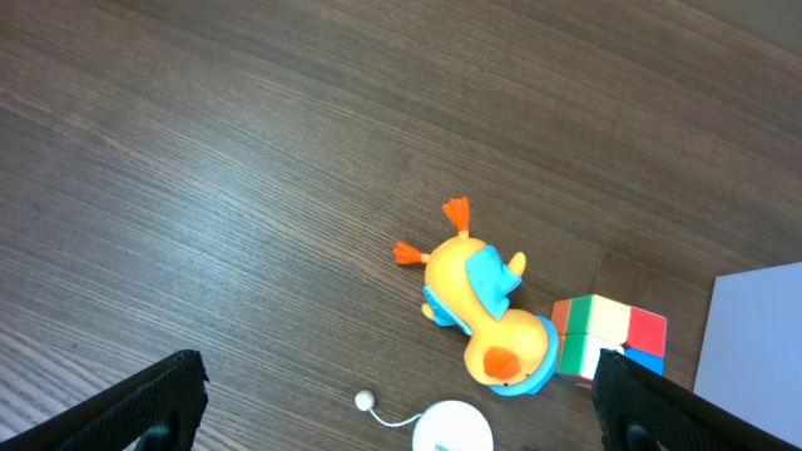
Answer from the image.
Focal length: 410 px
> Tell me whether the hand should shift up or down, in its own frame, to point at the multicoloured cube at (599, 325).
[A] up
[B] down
[B] down
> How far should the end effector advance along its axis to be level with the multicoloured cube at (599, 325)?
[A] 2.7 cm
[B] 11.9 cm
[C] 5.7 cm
[B] 11.9 cm
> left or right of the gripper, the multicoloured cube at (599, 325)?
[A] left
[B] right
[B] right
